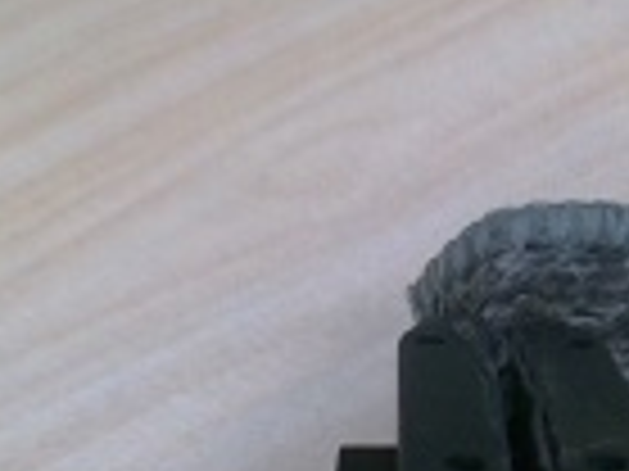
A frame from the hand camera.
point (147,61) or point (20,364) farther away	point (147,61)
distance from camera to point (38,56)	16.5 cm
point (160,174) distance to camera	15.2 cm
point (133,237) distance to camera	14.8 cm
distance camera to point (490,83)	15.5 cm
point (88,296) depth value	14.4 cm
